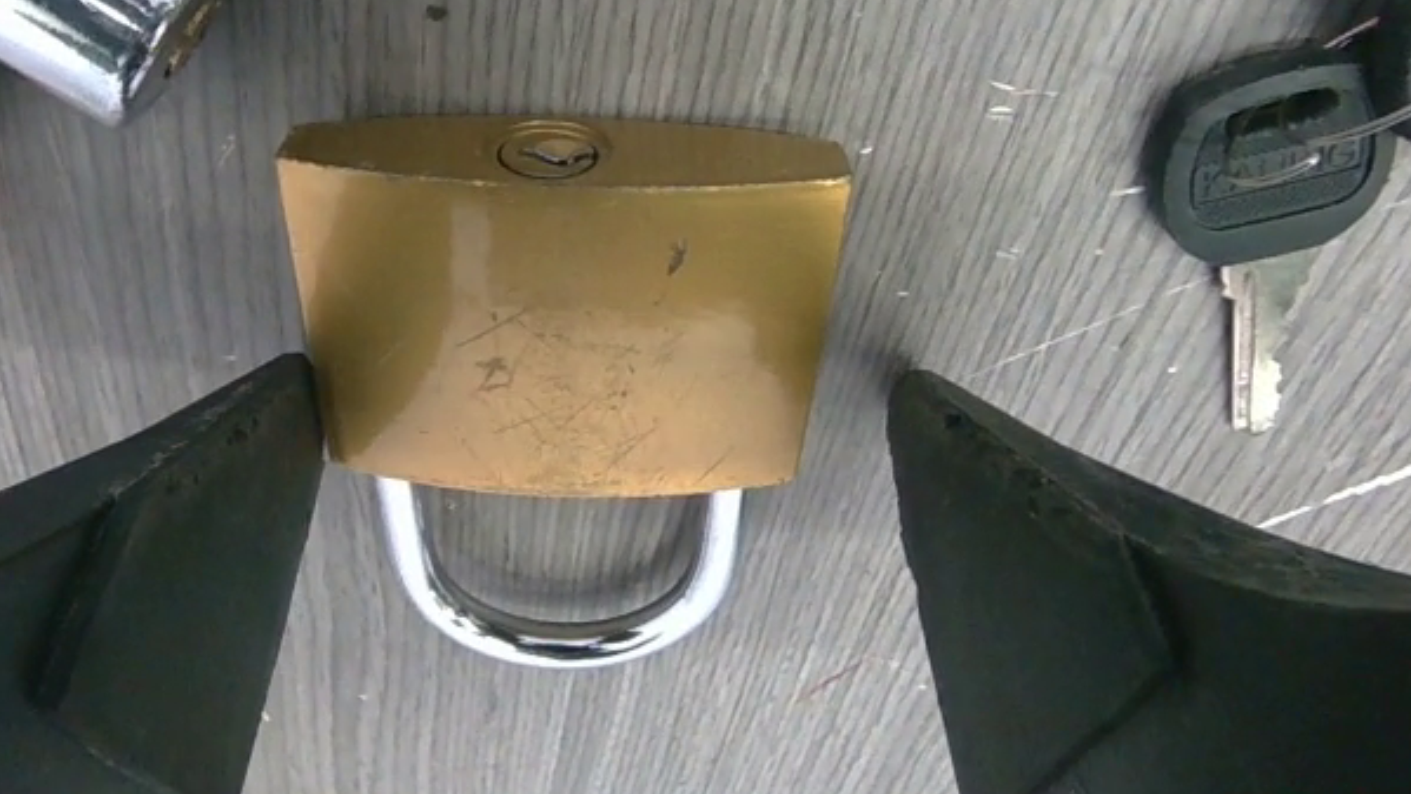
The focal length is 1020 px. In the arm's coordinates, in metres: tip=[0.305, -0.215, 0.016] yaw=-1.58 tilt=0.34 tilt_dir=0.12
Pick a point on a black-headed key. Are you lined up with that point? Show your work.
Black-headed key: at (1259, 199)
Spot straight below the gripper: (599, 387)
Error right in the image ≈ 0.082 m
Error up in the image ≈ 0.035 m
Image right, in the arm's axes = (cos(yaw), sin(yaw)) = (cos(-1.58), sin(-1.58)) = (-0.009, -1.000)
Image up, in the arm's axes = (-sin(yaw), cos(yaw)) = (1.000, -0.009)
Move = error right × image right + error up × image up = 0.082 × (-0.009, -1.000) + 0.035 × (1.000, -0.009) = (0.034, -0.082) m
Goal = tip + move = (0.305, -0.215) + (0.034, -0.082) = (0.339, -0.297) m
Distance to move = √(0.034² + (-0.082)²) = 0.089 m
Lined up (within 0.02 m)? 0.089 ≥ 0.02, so no
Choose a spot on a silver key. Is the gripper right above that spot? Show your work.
Silver key: at (1259, 283)
Spot straight below the gripper: (599, 387)
Error right in the image ≈ 0.090 m
Error up in the image ≈ 0.019 m
Image right, in the arm's axes = (cos(yaw), sin(yaw)) = (cos(-1.58), sin(-1.58)) = (-0.009, -1.000)
Image up, in the arm's axes = (-sin(yaw), cos(yaw)) = (1.000, -0.009)
Move = error right × image right + error up × image up = 0.090 × (-0.009, -1.000) + 0.019 × (1.000, -0.009) = (0.018, -0.090) m
Goal = tip + move = (0.305, -0.215) + (0.018, -0.090) = (0.323, -0.305) m
Distance to move = √(0.018² + (-0.090)²) = 0.092 m
Lined up (within 0.02 m)? 0.092 ≥ 0.02, so no
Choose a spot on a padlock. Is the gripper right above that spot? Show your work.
Padlock: at (564, 272)
Spot straight below the gripper: (599, 387)
Error right in the image ≈ -0.003 m
Error up in the image ≈ 0.030 m
Image right, in the arm's axes = (cos(yaw), sin(yaw)) = (cos(-1.58), sin(-1.58)) = (-0.009, -1.000)
Image up, in the arm's axes = (-sin(yaw), cos(yaw)) = (1.000, -0.009)
Move = error right × image right + error up × image up = -0.003 × (-0.009, -1.000) + 0.030 × (1.000, -0.009) = (0.030, 0.003) m
Goal = tip + move = (0.305, -0.215) + (0.030, 0.003) = (0.335, -0.212) m
Distance to move = √(0.030² + 0.003²) = 0.030 m
Lined up (within 0.02 m)? 0.030 ≥ 0.02, so no
